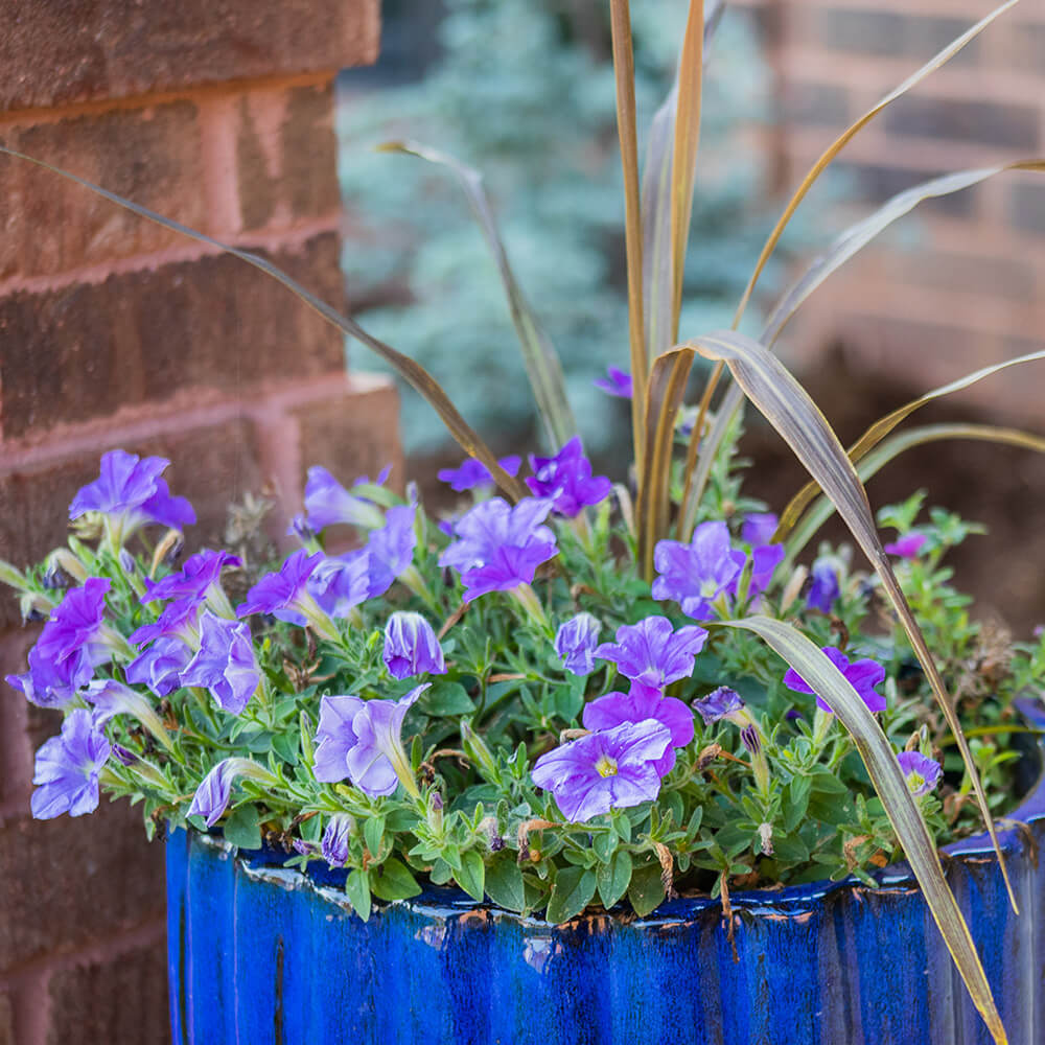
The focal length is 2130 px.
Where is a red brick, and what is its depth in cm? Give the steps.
Pixel: (286, 155)
Opposite edges: (280, 215), (294, 88)
Span in the image = sqrt((294 - 280)**2 + (215 - 88)**2) = 128 px
True span ~ 6.1 cm
Depth = focal length * true span / span in the image = 2130 * 6.1 / 128 = 101.5 cm
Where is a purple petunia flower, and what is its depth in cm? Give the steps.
Pixel: (604, 769)
Opposite edges: (546, 790), (670, 745)
Span in the image = sqrt((670 - 546)**2 + (790 - 745)**2) = 132 px
True span ~ 4.5 cm
Depth = focal length * true span / span in the image = 2130 * 4.5 / 132 = 72.6 cm
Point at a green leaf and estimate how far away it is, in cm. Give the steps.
Pixel: (516, 301)
Opposite edges: (416, 142), (573, 435)
Span in the image = sqrt((573 - 416)**2 + (435 - 142)**2) = 332 px
True span ~ 15.2 cm
Depth = focal length * true span / span in the image = 2130 * 15.2 / 332 = 97.5 cm
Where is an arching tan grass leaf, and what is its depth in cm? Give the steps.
Pixel: (845, 497)
Opposite edges: (728, 330), (1017, 907)
Span in the image = sqrt((1017 - 728)**2 + (907 - 330)**2) = 645 px
True span ~ 22.3 cm
Depth = focal length * true span / span in the image = 2130 * 22.3 / 645 = 73.6 cm
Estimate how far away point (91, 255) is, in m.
0.934
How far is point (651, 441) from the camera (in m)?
0.903
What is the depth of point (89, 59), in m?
0.908
